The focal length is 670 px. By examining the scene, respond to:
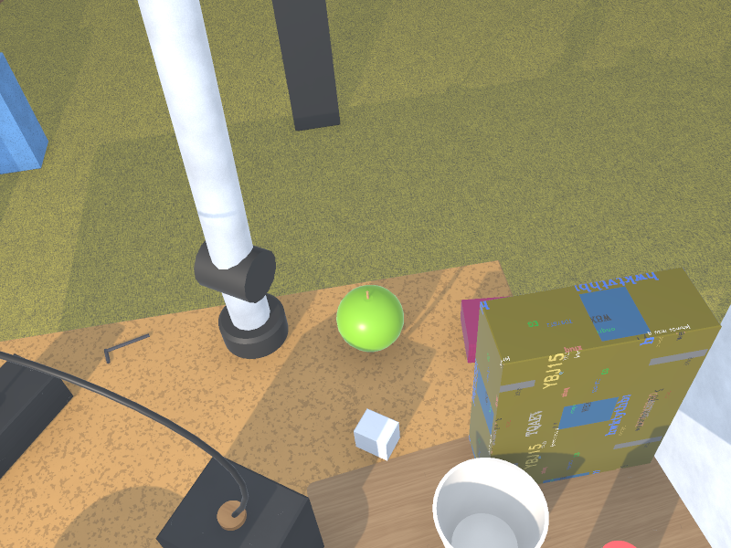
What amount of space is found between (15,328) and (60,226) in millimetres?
425

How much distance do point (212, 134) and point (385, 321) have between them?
0.254 metres

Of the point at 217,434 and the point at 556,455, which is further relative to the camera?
the point at 217,434

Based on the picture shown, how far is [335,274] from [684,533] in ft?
4.932

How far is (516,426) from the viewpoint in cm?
52.2

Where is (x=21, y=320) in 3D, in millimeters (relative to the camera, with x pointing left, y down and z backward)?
(1013, 136, -1983)

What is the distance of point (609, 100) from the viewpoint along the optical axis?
249.7 cm

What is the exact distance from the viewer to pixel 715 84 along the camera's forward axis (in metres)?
2.517

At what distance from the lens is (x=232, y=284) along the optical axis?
0.640m

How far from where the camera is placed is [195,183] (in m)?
0.571

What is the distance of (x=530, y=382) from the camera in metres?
0.476

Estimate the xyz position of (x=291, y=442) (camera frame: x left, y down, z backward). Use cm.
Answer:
(7.3, 16.4, -65.6)

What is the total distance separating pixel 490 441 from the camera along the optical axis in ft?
1.781

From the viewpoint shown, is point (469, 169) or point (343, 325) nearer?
point (343, 325)

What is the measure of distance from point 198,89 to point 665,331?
381 mm

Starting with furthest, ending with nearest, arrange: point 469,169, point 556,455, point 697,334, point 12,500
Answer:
point 469,169 → point 12,500 → point 556,455 → point 697,334

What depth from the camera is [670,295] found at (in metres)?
0.483
